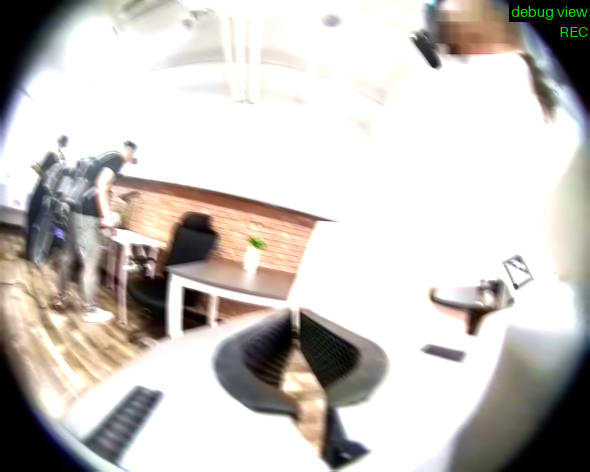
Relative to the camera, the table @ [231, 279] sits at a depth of 0.72 m.
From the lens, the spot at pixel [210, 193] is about 1.41 m away.
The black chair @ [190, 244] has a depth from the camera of 1.18 m.
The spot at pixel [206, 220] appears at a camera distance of 1.24 m.
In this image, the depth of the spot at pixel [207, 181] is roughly 1.29 m.
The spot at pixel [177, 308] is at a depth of 0.59 m.
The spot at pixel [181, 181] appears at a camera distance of 1.23 m.
